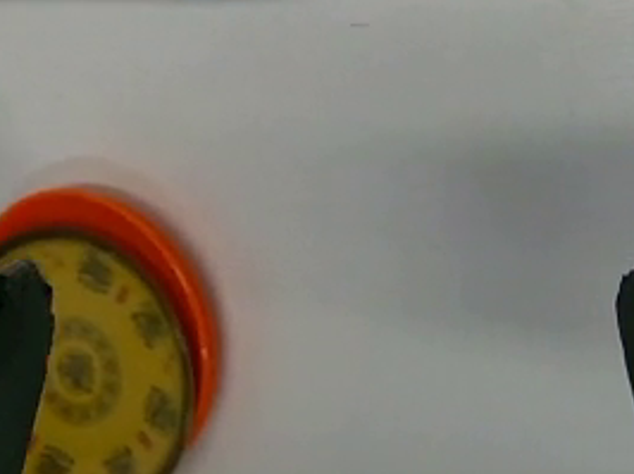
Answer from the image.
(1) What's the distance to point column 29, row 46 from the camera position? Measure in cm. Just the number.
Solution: 47.9
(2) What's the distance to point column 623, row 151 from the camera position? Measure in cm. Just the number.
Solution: 36.1
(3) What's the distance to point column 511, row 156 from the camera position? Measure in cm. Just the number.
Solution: 38.1
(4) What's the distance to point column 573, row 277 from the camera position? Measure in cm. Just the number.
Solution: 38.1
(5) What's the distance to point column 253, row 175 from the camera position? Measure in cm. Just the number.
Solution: 43.7
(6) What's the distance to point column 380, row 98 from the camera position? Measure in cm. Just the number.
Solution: 40.1
